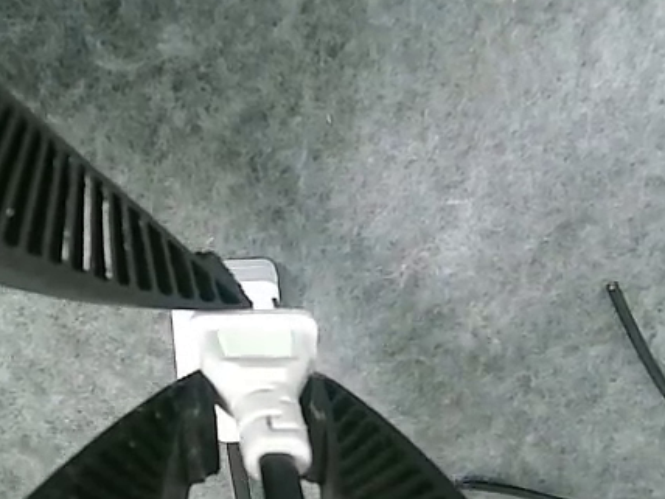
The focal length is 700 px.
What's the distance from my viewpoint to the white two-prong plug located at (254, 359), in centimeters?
approx. 12.3 centimeters

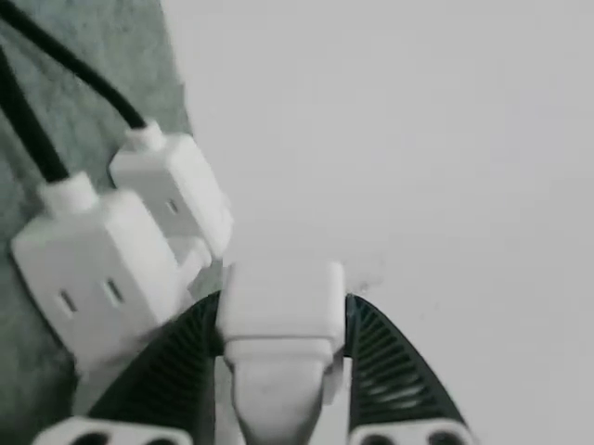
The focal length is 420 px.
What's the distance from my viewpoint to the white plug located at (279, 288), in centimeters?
approx. 11.1 centimeters

